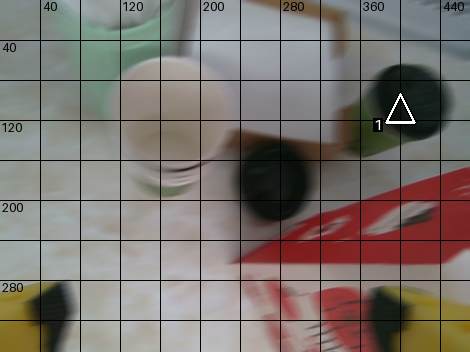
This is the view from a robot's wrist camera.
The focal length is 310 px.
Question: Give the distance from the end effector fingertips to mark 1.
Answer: 30.6 cm.

